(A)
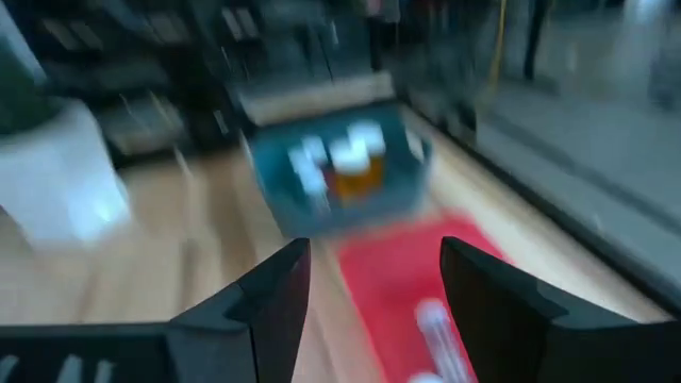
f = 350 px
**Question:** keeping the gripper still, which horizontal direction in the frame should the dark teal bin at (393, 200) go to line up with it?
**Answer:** left

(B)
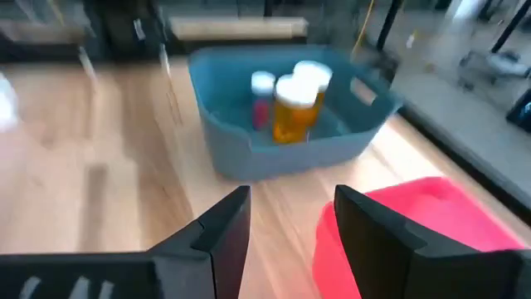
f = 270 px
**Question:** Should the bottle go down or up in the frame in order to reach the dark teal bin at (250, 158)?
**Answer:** down

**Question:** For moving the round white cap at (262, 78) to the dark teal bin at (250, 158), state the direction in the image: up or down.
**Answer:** down

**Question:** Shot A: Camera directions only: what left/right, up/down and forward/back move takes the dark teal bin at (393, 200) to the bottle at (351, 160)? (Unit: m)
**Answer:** left 0.049 m; up 0.046 m; forward 0.010 m

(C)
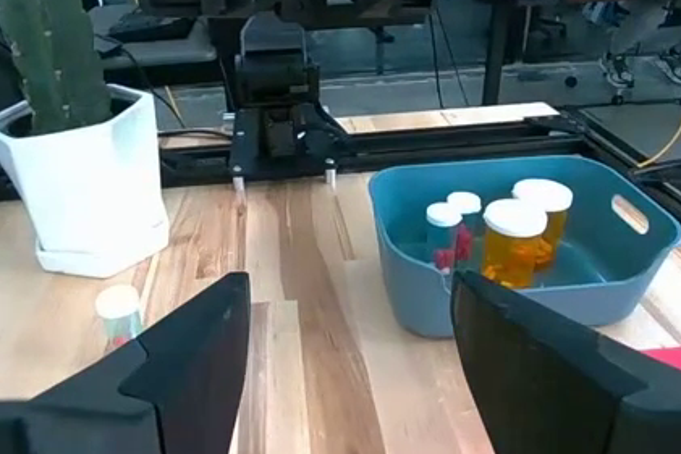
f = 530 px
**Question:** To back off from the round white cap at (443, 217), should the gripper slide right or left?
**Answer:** left

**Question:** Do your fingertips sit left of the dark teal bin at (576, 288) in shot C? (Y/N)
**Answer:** Y

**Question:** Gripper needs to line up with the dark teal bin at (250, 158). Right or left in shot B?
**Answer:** left

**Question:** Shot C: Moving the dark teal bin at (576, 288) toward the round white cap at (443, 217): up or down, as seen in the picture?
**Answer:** up

